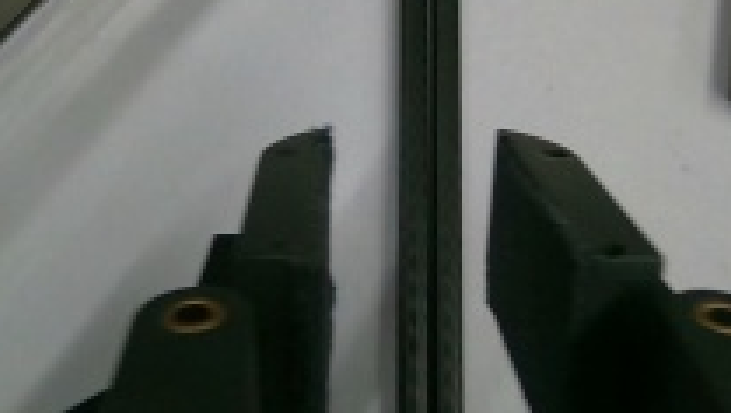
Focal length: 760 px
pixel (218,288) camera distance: 2.9 inches
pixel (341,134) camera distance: 6.0 inches
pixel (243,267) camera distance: 3.0 inches
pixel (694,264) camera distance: 6.0 inches
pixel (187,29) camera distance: 6.2 inches
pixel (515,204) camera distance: 3.6 inches
